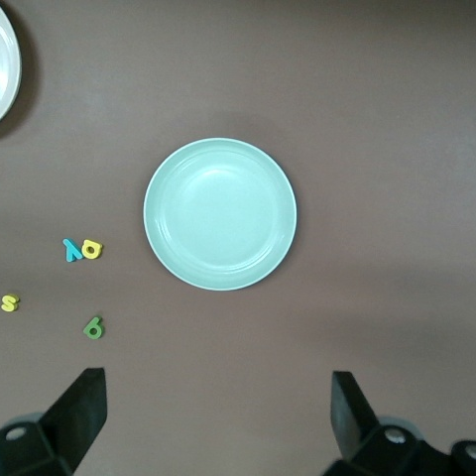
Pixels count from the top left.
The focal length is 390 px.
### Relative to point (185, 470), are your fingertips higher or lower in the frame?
higher

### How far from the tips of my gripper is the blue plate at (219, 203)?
about 37 cm

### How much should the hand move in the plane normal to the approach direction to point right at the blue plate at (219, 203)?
left by 2 cm, up by 7 cm

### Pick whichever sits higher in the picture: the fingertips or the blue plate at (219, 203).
the blue plate at (219, 203)

